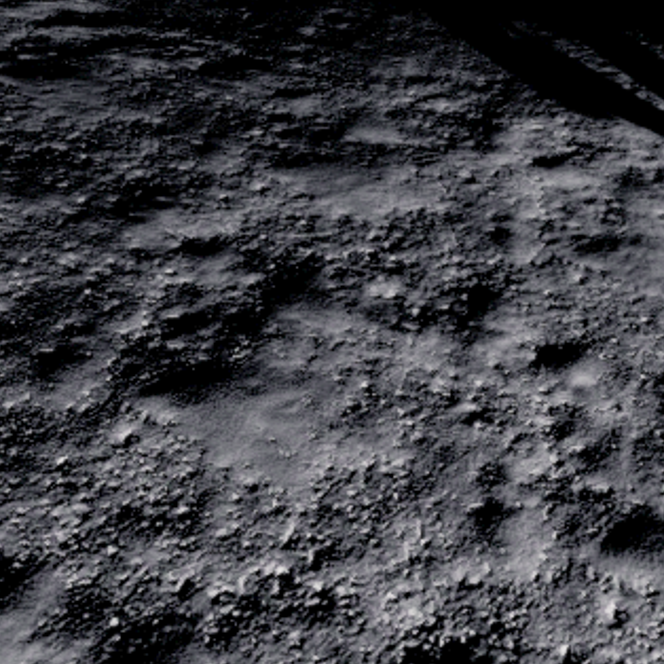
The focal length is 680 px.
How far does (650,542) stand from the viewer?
6.44m

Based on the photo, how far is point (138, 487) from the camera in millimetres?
5613

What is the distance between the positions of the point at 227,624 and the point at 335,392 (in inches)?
94.1

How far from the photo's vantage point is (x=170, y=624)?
501cm

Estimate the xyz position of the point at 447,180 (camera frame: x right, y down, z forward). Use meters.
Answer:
(1.60, -2.21, 9.78)

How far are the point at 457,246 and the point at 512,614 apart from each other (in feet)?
14.6

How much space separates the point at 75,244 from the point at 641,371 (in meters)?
6.32

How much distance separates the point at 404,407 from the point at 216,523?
2222 millimetres

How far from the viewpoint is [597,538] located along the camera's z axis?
636 centimetres

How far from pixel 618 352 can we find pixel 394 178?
11.8ft

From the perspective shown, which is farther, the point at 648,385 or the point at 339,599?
the point at 648,385

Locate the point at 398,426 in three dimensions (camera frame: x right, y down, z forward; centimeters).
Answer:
(58, 84, 670)

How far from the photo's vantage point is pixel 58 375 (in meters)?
6.11

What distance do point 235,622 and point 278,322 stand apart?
3041 millimetres

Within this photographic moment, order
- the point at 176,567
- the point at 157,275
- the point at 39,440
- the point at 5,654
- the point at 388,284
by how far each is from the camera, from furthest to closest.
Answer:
the point at 388,284
the point at 157,275
the point at 39,440
the point at 176,567
the point at 5,654

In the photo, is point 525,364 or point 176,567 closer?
point 176,567

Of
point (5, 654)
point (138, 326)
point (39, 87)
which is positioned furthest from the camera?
point (39, 87)

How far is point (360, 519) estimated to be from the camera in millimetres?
5954

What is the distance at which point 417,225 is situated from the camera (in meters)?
8.92

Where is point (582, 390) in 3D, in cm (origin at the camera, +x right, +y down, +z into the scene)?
(252, 54, 753)

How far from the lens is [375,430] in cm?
660

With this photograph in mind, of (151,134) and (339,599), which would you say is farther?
(151,134)

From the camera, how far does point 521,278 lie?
8618 millimetres
